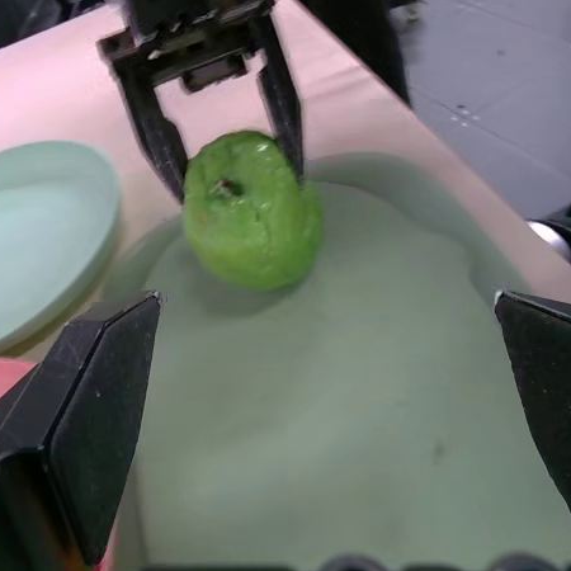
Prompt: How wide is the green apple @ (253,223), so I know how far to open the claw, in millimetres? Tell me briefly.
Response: Edge to edge, the green apple @ (253,223) spans 66 mm.

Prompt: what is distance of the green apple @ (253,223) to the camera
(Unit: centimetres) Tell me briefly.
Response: In camera coordinates, the green apple @ (253,223) has a depth of 21.6 cm.

